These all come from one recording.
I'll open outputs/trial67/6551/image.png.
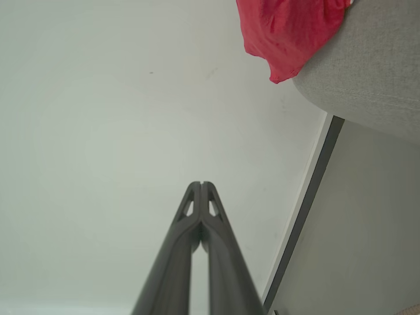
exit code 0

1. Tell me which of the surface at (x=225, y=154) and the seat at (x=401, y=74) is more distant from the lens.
the surface at (x=225, y=154)
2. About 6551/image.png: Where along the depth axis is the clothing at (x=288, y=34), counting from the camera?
approx. 23.6cm
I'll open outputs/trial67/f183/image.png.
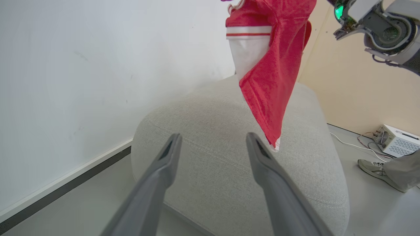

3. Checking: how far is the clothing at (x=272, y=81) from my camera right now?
approx. 24.3cm
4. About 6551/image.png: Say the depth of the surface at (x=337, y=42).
approx. 23.9cm
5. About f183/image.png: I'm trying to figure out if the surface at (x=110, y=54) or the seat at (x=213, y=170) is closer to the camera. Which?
the seat at (x=213, y=170)
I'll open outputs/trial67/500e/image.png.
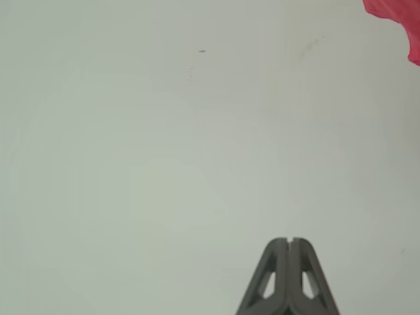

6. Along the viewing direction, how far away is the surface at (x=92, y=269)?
approx. 76.2cm
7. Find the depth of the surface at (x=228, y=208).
approx. 69.2cm
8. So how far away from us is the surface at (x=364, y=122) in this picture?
approx. 61.8cm
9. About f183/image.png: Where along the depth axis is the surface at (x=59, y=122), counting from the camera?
approx. 44.7cm
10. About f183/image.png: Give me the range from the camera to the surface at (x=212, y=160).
approx. 35.4cm
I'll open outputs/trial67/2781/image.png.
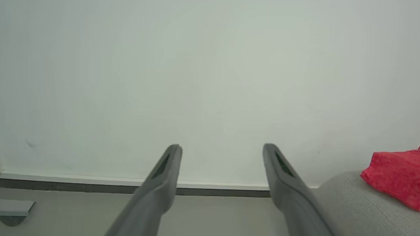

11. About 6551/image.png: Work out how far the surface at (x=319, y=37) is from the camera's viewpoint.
approx. 23.5cm
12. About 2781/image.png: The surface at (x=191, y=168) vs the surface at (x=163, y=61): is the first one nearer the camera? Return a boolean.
false
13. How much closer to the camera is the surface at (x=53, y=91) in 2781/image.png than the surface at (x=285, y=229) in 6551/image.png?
27.0cm
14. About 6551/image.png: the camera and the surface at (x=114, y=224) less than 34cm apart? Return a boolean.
false
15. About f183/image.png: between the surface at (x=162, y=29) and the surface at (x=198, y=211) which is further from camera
the surface at (x=162, y=29)
